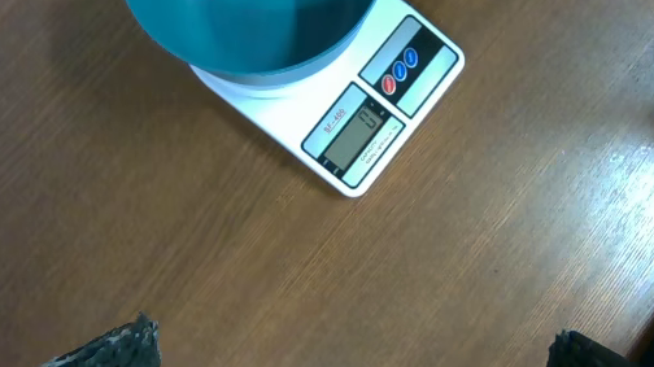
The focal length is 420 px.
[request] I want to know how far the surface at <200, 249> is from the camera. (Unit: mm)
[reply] 347mm.
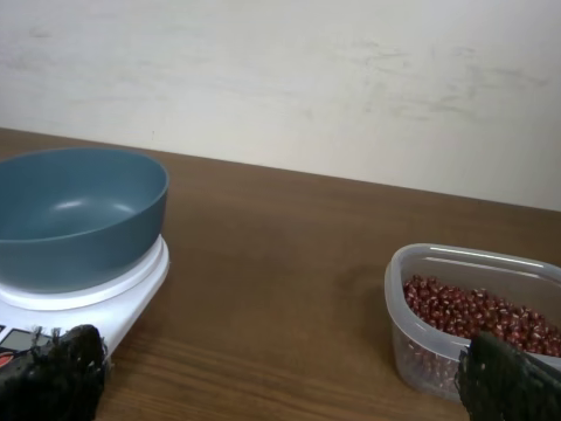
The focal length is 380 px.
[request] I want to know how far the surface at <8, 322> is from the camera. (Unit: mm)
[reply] 288mm.
